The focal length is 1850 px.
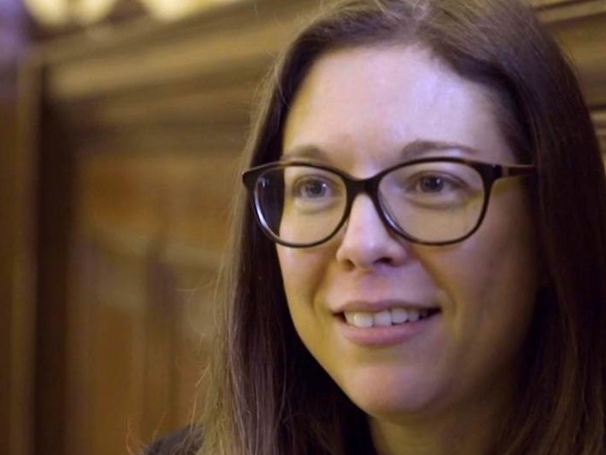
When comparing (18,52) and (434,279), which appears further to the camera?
(18,52)

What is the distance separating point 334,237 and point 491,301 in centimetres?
10

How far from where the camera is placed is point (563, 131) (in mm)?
1049

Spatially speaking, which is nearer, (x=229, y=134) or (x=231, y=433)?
(x=231, y=433)

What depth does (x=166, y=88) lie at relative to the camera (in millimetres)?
2502

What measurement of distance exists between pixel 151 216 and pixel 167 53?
0.33m

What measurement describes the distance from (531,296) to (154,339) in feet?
5.37

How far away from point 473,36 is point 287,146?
0.14 meters

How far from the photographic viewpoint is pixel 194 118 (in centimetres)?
244

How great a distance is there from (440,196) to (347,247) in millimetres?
60

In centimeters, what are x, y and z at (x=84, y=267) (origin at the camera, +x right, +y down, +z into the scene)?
(-38, 7, 325)

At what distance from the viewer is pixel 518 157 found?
107 centimetres

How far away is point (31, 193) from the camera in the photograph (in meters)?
3.40

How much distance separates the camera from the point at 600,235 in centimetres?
106

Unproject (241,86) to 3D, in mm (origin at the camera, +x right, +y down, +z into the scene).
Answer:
(-72, -164, 2162)

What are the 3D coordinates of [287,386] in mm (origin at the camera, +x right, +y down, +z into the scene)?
(-10, 101, 1185)

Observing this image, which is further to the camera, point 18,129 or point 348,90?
point 18,129

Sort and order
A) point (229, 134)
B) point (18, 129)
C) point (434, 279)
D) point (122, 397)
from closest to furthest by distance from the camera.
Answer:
point (434, 279), point (229, 134), point (122, 397), point (18, 129)

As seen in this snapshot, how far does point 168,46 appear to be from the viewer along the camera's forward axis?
8.08ft

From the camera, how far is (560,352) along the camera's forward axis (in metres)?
1.07

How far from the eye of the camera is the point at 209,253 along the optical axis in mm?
2366

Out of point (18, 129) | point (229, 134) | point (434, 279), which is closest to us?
point (434, 279)

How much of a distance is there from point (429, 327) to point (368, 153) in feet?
0.34
